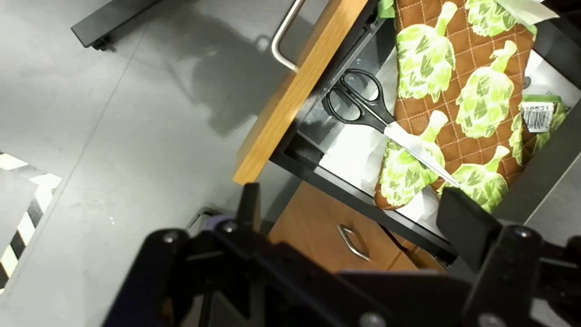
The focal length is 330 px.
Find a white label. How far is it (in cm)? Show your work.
Position in the image: (537, 110)
Opposite edges: (538, 102), (538, 132)
Size in pixels = 132 − 102 = 30 px
True size ≈ 3.4 cm
Distance = focal length × true size ÷ size in pixels = 330 × 3.4 ÷ 30 = 37.4 cm
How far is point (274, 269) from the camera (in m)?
0.09
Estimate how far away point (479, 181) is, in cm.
36.0
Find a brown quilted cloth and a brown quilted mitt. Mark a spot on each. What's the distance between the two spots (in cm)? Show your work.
Brown quilted cloth: pixel (465, 150), depth ≈ 35.2 cm
Brown quilted mitt: pixel (460, 78), depth ≈ 33.9 cm
Offset across the image ≈ 7.3 cm
Depth offset = 35.2 − 33.9 = 1.3 cm
Distance = √(offset across the image² + depth offset²) = √(7.3² + 1.3²) = 7.4 cm
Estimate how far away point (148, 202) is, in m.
1.20
